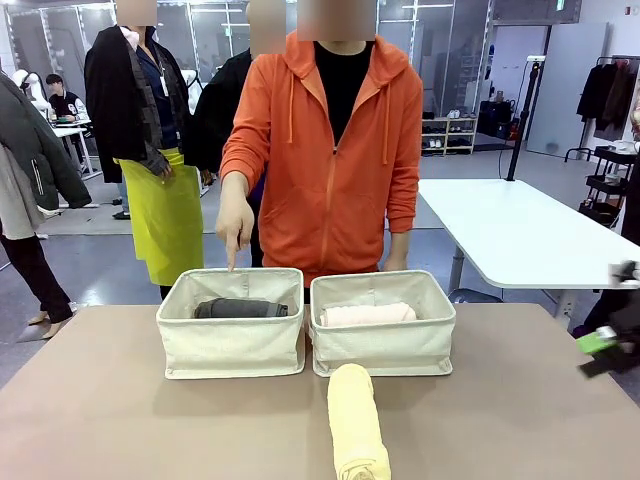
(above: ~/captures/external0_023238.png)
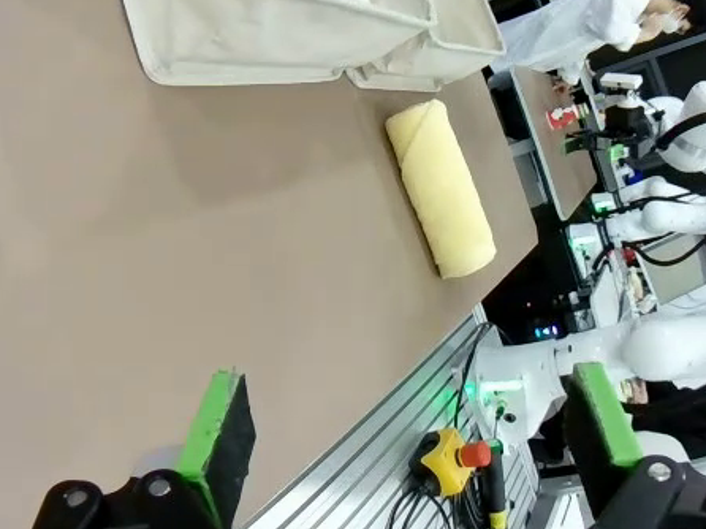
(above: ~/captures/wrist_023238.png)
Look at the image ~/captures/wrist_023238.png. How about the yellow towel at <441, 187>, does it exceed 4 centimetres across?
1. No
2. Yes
2
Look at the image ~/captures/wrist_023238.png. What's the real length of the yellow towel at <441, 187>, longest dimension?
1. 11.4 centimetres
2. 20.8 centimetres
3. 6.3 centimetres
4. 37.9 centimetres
2
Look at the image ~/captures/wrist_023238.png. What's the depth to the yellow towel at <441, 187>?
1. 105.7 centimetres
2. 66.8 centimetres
2
